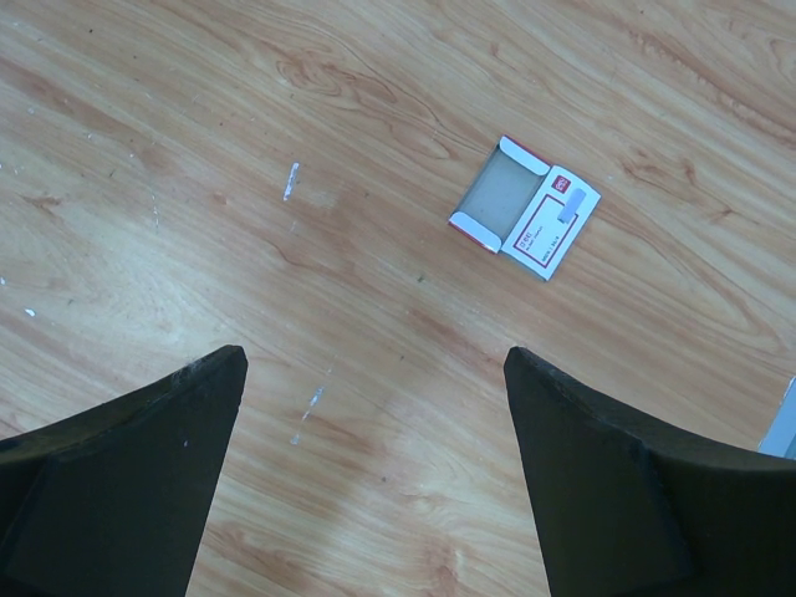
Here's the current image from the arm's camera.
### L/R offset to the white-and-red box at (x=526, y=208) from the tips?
0.094m to the right

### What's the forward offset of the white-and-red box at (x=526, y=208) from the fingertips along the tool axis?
around 0.171m

